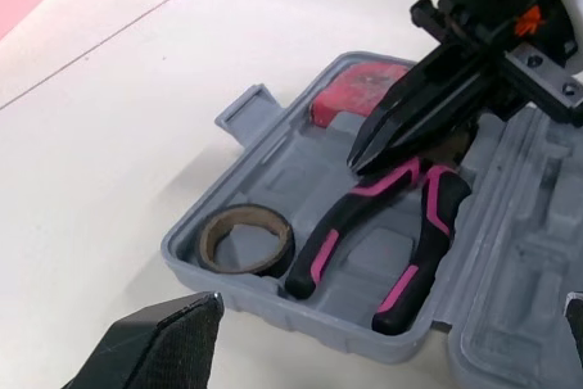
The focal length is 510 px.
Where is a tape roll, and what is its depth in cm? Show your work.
Pixel: (220, 225)
Endpoints: (199, 237), (294, 242)
Size in pixels = √((294 - 199)² + (242 - 237)²) = 95 px
Real size ≈ 4.4 cm
Depth = focal length × real size / size in pixels = 510 × 4.4 / 95 = 23.6 cm
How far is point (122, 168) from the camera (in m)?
0.286
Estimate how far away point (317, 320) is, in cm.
20.0
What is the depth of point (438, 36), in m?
0.245
